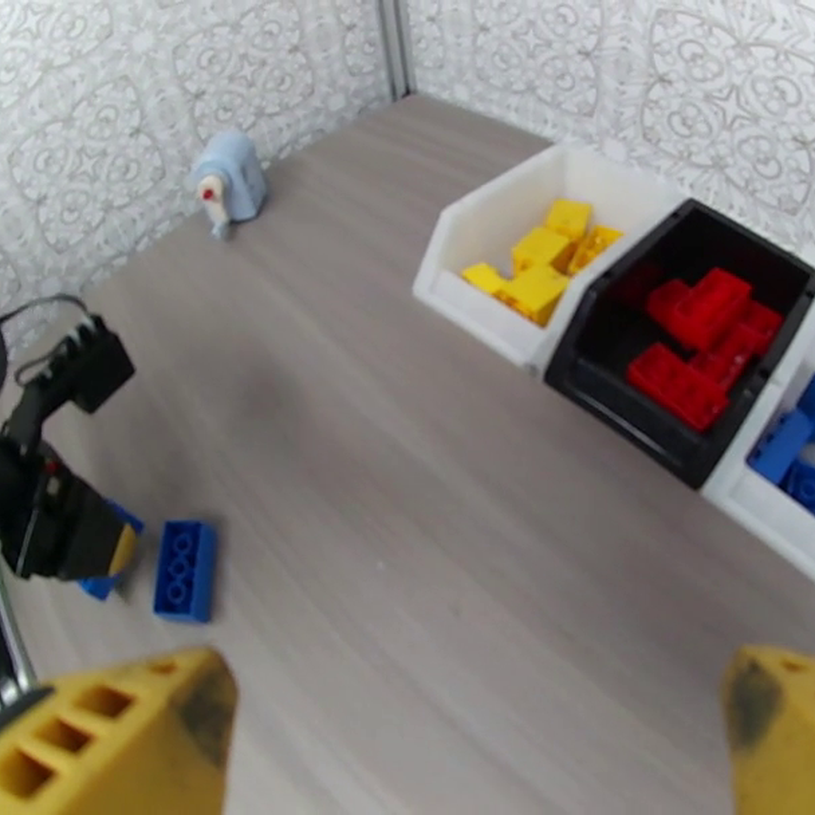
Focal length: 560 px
the containers at pixel (619, 398) less than 400 mm from the end effector fingertips
Answer in JSON.

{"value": true}

